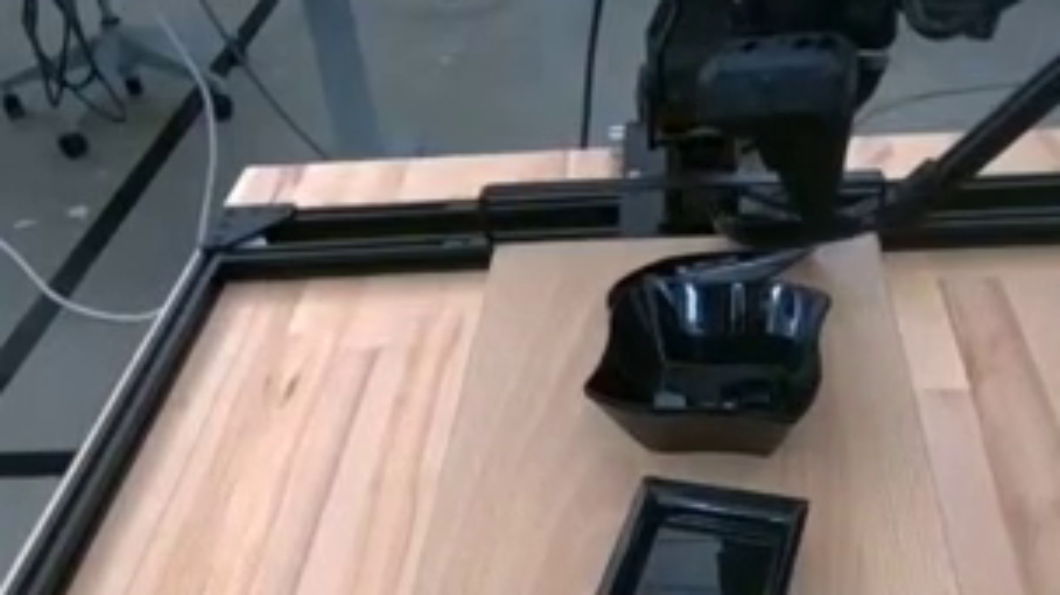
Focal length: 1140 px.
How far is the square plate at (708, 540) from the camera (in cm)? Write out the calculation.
Real span ≈ 6.1 cm
Opposite edges: (617, 544), (791, 568)
Apparent span = √((791 − 617)² + (568 − 544)²) = 176 px
Depth = focal length × real span / apparent span = 1140 × 6.1 / 176 = 39.5 cm
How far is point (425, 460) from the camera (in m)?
0.69
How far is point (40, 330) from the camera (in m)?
2.34
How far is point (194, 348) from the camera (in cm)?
79.1
